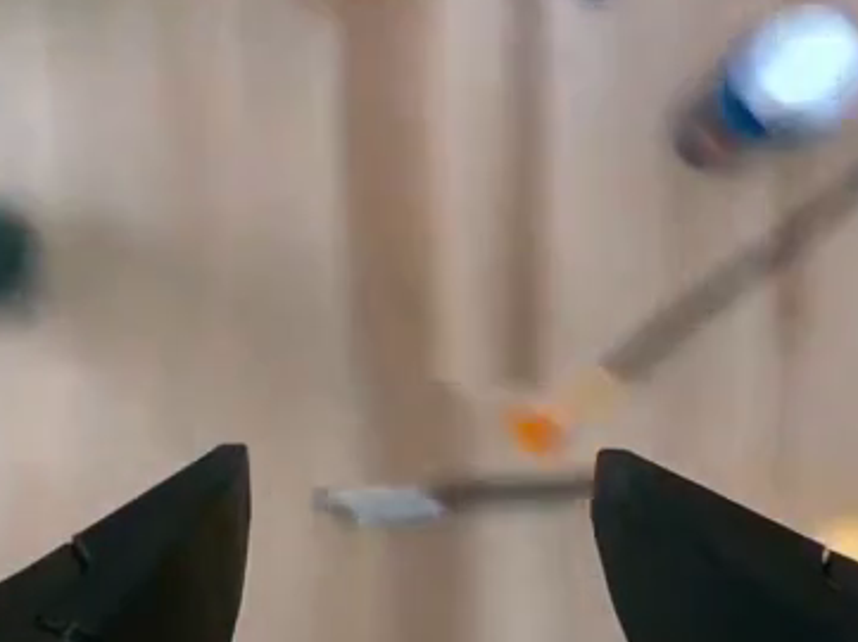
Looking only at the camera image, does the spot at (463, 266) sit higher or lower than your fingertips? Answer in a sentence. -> In the camera image, the spot at (463, 266) appears higher than the fingertips.
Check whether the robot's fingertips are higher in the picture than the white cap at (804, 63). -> No.
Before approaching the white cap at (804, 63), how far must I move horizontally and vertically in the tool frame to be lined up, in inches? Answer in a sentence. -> The in-plane displacement from the gripper axis to the white cap at (804, 63) amounts to 4.6 in to the right and 2.4 in up.
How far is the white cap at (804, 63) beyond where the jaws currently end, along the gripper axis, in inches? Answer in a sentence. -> Only counting the approach direction, the white cap at (804, 63) is forward of the fingertip plane by 5.3 in.
